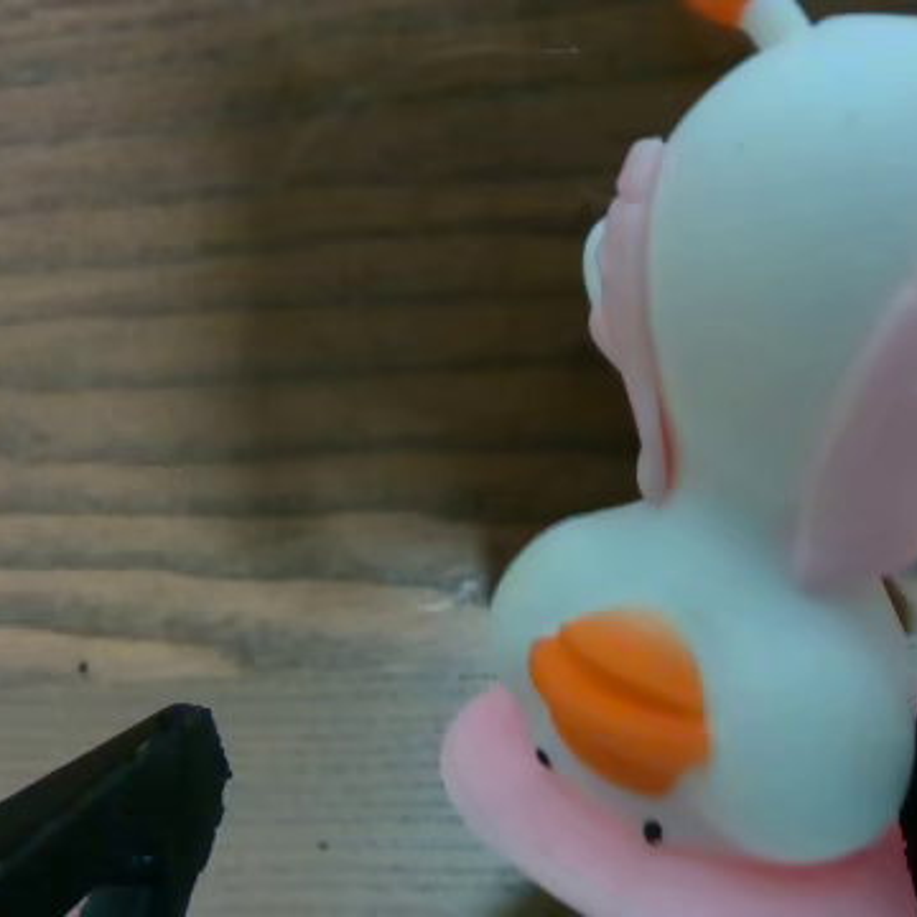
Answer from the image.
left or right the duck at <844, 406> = right
